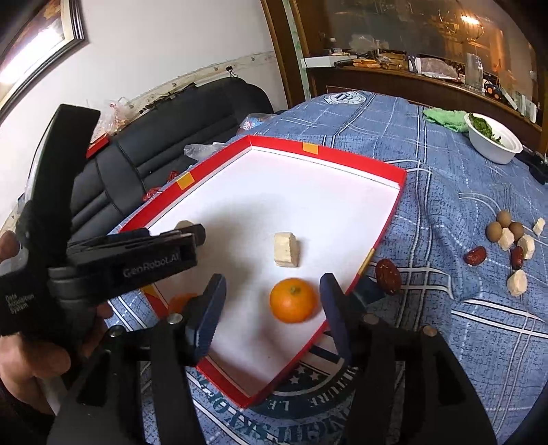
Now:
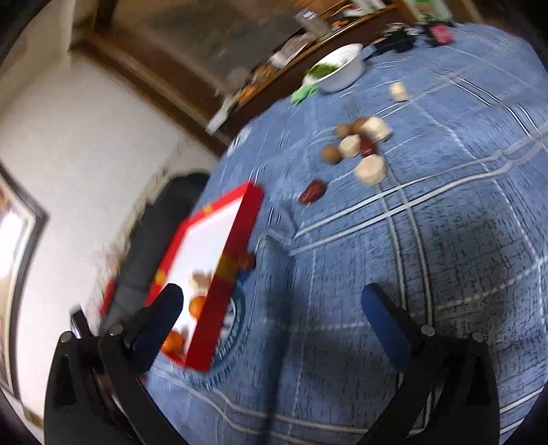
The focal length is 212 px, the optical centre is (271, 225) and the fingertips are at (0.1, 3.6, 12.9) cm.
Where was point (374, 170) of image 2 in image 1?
[523, 288]
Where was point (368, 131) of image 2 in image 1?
[526, 247]
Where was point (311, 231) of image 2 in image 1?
[480, 306]
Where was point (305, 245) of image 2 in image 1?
[466, 313]
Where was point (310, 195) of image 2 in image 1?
[479, 261]
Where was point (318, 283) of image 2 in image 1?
[465, 360]
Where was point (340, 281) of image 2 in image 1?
[479, 366]
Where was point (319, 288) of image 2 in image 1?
[465, 365]
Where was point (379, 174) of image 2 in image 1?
[521, 293]
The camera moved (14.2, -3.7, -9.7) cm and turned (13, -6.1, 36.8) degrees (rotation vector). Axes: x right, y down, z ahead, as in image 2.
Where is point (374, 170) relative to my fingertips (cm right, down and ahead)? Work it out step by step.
Same point in image 1: (523, 288)
Lens distortion: too large to triangulate
Depth by eye ≈ 14.7 cm
Right of the camera ≈ 8.1 cm
Down from the camera ≈ -4.3 cm
Offset = (right, down, depth) − fingertips = (8.1, -4.3, 14.7) − (0.1, 3.6, 12.9) = (8.0, -7.9, 1.8) cm
Between the fingers? no
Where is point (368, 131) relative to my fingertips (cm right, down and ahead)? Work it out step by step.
Same point in image 1: (526, 247)
Lens distortion: too large to triangulate
Depth by eye ≈ 17.2 cm
Right of the camera ≈ 9.3 cm
Down from the camera ≈ -9.0 cm
Offset = (right, down, depth) − fingertips = (9.3, -9.0, 17.2) − (0.1, 3.6, 12.9) = (9.2, -12.6, 4.3) cm
Between the fingers? no
